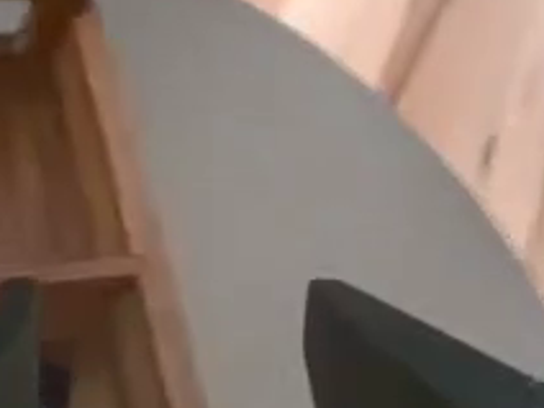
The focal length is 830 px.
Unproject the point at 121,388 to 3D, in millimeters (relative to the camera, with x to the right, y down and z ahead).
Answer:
(-36, 44, 197)

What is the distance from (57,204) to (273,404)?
3.19 inches

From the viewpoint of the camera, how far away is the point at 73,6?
21.4cm

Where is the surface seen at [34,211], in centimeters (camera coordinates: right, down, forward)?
(-6.5, 0.2, 22.0)

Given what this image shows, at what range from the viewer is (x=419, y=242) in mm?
288

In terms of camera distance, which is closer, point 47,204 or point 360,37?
point 47,204

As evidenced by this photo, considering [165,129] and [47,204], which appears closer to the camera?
[47,204]

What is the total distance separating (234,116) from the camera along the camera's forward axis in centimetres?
28.5

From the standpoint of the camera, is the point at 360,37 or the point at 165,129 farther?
the point at 360,37

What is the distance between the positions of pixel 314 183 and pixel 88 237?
0.094 m

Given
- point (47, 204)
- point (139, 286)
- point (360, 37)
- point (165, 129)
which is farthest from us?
point (360, 37)

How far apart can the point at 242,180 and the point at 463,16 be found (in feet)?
0.471

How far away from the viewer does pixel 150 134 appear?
0.267 metres

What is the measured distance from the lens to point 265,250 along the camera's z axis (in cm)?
26.1

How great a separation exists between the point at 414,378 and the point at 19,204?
16.1 centimetres

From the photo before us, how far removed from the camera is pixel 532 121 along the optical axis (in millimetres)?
344

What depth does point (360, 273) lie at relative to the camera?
10.69 inches

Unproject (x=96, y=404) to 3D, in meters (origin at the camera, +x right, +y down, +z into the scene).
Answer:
(-0.044, 0.049, 0.202)

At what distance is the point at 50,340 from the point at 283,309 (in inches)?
3.05

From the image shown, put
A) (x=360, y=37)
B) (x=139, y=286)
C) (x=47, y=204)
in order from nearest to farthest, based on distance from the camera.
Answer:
1. (x=139, y=286)
2. (x=47, y=204)
3. (x=360, y=37)

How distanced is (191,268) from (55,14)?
0.275 ft

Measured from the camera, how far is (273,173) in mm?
279

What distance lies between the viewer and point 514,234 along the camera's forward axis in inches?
12.12
